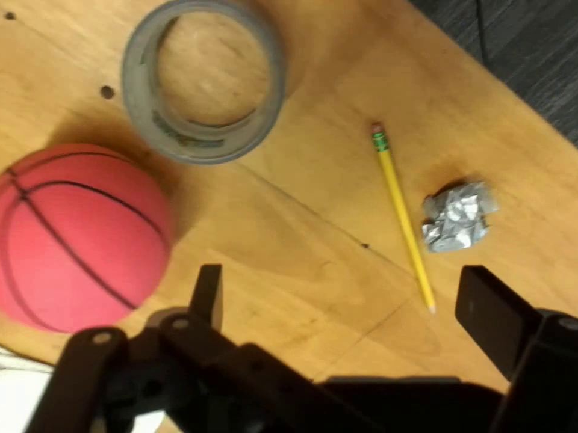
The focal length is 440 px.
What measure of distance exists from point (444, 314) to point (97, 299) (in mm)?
288

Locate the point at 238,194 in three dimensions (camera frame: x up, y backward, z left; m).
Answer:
(0.016, -0.330, 0.038)

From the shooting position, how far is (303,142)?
0.309 meters

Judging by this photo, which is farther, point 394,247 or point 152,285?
point 394,247

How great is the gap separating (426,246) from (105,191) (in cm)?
24.3

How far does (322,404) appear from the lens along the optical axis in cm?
7.9

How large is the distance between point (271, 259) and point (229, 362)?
271 millimetres

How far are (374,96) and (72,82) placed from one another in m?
0.198

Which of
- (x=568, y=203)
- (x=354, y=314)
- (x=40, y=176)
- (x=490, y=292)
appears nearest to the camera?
(x=490, y=292)

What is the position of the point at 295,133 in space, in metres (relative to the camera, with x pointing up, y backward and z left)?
(0.057, -0.305, -0.004)

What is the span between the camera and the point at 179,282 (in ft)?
1.231

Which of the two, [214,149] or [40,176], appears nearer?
[40,176]

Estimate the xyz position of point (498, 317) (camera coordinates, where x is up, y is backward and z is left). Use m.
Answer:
(-0.031, -0.140, -0.064)

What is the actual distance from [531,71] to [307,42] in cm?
112.0

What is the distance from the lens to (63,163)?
24.1cm

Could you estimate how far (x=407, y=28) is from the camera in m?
0.271

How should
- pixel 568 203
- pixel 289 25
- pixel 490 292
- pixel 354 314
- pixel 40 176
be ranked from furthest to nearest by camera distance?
pixel 354 314 > pixel 568 203 > pixel 289 25 > pixel 40 176 > pixel 490 292

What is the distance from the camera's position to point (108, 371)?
95 millimetres

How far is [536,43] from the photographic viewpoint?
113.9 cm

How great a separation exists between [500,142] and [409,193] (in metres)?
0.067

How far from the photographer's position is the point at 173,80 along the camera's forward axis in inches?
11.15

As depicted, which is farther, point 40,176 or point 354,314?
point 354,314

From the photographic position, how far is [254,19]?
0.736 ft
